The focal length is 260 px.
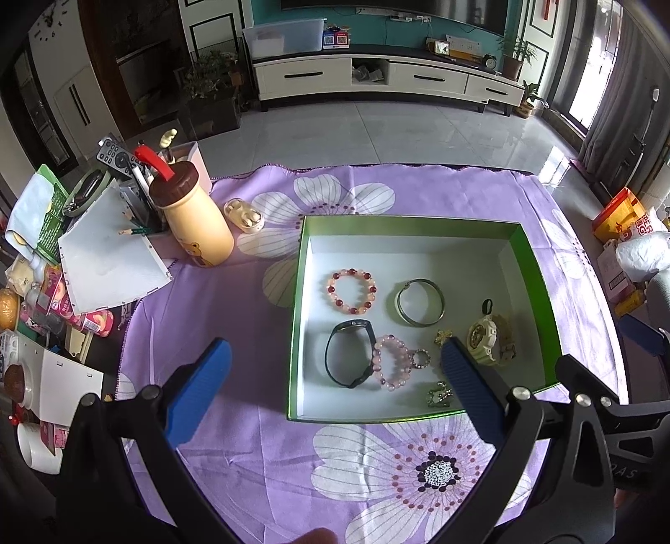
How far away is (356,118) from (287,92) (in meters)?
0.486

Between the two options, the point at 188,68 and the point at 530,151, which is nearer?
the point at 188,68

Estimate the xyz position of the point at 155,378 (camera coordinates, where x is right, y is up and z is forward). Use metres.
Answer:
(-0.228, -0.144, 0.244)

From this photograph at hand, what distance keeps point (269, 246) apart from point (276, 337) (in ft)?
0.424

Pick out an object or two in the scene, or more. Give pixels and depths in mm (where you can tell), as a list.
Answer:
- pink bead bracelet [391,362]
- cream watch [490,339]: 226 mm
- brown cap [174,184]: 225 mm
- earbud case [243,216]: 358 mm
- red-and-pink bead bracelet [350,291]
- silver bangle [419,308]

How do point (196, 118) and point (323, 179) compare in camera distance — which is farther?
point (196, 118)

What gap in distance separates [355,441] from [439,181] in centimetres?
41.7

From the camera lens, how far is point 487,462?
18.8 centimetres

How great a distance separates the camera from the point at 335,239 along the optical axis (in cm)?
30.9

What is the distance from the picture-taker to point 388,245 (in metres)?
0.318

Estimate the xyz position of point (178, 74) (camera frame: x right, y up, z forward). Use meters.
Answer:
(-1.940, 2.369, 2.063)

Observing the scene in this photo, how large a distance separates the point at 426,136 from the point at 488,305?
1.328 metres

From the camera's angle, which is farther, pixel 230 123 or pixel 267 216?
pixel 230 123

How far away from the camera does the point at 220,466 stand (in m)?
0.195

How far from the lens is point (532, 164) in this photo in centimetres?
123.9

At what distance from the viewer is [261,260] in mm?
333

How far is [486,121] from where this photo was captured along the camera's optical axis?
4.841 ft

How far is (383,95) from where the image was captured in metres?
1.485
